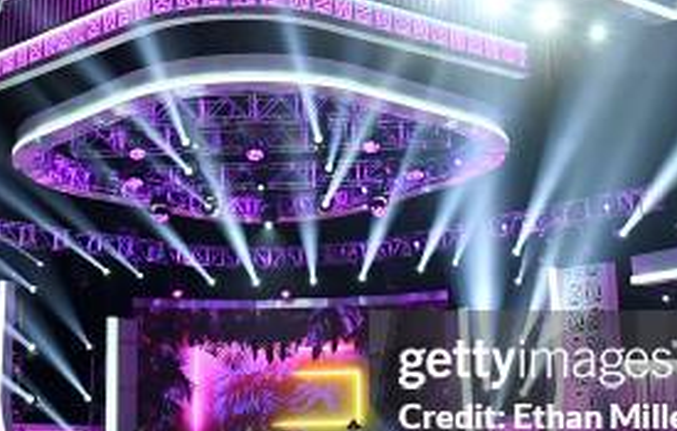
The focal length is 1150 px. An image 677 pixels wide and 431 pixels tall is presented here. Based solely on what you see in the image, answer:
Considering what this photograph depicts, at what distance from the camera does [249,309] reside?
72.2 ft

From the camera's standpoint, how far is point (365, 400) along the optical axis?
71.5 feet

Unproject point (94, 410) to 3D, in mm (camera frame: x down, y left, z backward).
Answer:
(3548, 4441, -20560)

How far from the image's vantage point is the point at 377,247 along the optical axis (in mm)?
21040

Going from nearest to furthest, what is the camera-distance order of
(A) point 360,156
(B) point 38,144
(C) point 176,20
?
(C) point 176,20
(B) point 38,144
(A) point 360,156

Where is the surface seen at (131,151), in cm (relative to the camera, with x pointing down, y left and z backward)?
(-96, 310, -1700)

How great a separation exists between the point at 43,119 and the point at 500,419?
9.85 metres

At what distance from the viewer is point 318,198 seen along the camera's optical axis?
67.1ft

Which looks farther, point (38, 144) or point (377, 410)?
point (377, 410)

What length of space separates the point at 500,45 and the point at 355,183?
505 cm

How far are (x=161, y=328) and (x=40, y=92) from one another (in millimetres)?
7457

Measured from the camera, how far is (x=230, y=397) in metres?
21.8

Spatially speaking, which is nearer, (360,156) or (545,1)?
(545,1)

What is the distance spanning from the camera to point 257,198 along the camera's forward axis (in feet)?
65.9

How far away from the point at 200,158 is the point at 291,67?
4.24 meters

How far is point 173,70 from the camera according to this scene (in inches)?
533

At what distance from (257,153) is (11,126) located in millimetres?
3786

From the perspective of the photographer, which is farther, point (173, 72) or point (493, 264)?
point (493, 264)

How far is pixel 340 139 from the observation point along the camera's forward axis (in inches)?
690

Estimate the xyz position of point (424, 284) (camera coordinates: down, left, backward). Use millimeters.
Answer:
(1270, -1567, -21318)

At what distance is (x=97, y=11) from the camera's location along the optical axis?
1329cm

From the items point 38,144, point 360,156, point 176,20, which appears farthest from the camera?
point 360,156

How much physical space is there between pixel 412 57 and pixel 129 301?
883 cm
